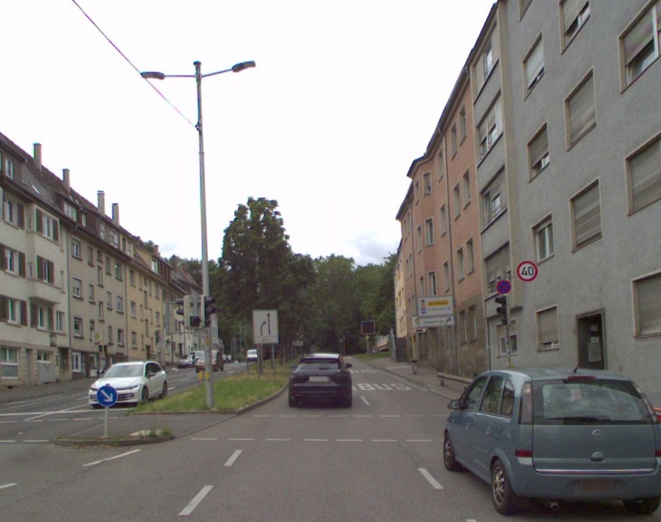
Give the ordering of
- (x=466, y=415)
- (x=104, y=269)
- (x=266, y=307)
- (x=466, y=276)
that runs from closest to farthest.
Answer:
(x=466, y=415), (x=466, y=276), (x=266, y=307), (x=104, y=269)

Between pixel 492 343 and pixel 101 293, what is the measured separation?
35935 mm

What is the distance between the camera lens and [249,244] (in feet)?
104

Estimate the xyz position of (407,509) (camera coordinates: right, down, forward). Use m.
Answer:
(0.86, 2.73, 6.40)

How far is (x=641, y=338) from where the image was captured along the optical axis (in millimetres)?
13118

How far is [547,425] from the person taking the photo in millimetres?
5714

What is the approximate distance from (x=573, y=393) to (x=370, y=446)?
17.7 feet

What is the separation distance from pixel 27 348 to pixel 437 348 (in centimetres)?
2521

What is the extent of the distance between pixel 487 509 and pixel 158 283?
6519cm

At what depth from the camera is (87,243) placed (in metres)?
47.5

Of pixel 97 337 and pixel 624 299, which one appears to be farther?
pixel 97 337

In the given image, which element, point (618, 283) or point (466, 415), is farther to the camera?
point (618, 283)

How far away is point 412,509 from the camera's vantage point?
6382 millimetres

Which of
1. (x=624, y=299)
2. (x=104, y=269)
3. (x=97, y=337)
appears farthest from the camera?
(x=104, y=269)

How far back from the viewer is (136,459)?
9.31 metres

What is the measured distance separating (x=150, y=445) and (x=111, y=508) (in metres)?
4.70

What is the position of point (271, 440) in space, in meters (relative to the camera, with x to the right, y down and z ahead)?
(-1.21, 3.53, 11.58)

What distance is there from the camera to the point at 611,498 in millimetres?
5447

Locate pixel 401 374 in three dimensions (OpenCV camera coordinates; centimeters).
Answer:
(399, 644, 3406)

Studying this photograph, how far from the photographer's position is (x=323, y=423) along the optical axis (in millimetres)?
14026

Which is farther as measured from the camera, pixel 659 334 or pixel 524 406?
pixel 659 334

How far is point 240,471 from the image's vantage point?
27.7 feet

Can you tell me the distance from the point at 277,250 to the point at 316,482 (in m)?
26.1
